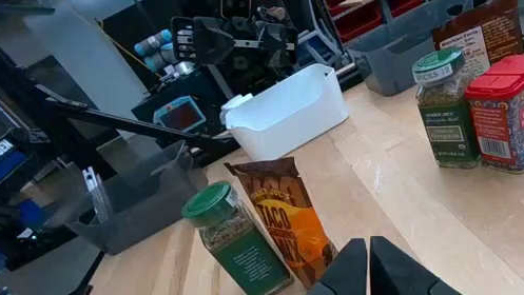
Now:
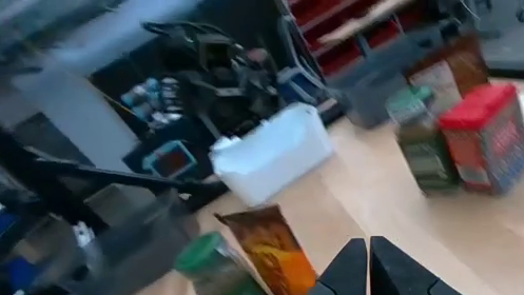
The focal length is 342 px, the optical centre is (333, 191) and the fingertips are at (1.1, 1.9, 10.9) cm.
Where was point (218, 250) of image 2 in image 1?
[227, 200]
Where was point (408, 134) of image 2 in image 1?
[431, 99]
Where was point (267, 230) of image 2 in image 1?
[278, 183]
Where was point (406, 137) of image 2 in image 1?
[428, 103]
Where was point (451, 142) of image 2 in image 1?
[476, 112]
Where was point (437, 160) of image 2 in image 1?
[458, 130]
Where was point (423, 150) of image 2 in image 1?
[445, 118]
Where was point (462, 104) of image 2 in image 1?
[491, 72]
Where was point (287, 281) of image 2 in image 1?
[294, 237]
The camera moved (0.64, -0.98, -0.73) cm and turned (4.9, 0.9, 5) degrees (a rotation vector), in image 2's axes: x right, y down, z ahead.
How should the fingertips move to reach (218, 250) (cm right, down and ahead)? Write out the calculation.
In image 1: (227, 200)
Lens distortion: small
Without the rotation = (227, 200) rotated by (-4.9, -0.9, -5) degrees = (223, 239)
Parallax in y = 239 − 250 = -11 px
Pixels from centre = 239 − 191 = 48 px
Depth = (focal length × move down − pixels from centre × move ahead) ÷ parallax = (342 × (-0.98) − 48 × (-0.73)) ÷ (-11) = (-335.16 − (-35.04)) ÷ (-11) = -300.12 ÷ (-11) = 27.3 cm
Right of the camera = (x − centre x) × depth ÷ focal length = (218 − 333) × 27.3 ÷ 342 = -9.2 cm
Down from the camera = (y − centre y) × depth ÷ focal length = (250 − 191) × 27.3 ÷ 342 = 4.7 cm
From the fingertips = (right, down, depth) − fingertips = (-9.2, 4.7, 27.3) − (1.1, 1.9, 10.9) = (-10.3, 2.8, 16.4) cm
Would closing now pinch that exact spot? no
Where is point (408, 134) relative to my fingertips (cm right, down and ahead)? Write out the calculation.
In image 1: (431, 99)
Lens distortion: small
Without the rotation = (431, 99) rotated by (-4.9, -0.9, -5) degrees = (416, 122)
Parallax in y = 122 − 134 = -12 px
Pixels from centre = 122 − 191 = -69 px
Depth = (focal length × move down − pixels from centre × move ahead) ÷ parallax = (342 × (-0.98) − (-69) × (-0.73)) ÷ (-12) = (-335.16 − 50.37) ÷ (-12) = -385.53 ÷ (-12) = 32.1 cm
Right of the camera = (x − centre x) × depth ÷ focal length = (408 − 333) × 32.1 ÷ 342 = 7.0 cm
Down from the camera = (y − centre y) × depth ÷ focal length = (134 − 191) × 32.1 ÷ 342 = -5.4 cm
From the fingertips = (right, down, depth) − fingertips = (7.0, -5.4, 32.1) − (1.1, 1.9, 10.9) = (5.9, -7.3, 21.2) cm
Would closing now pinch that exact spot? no
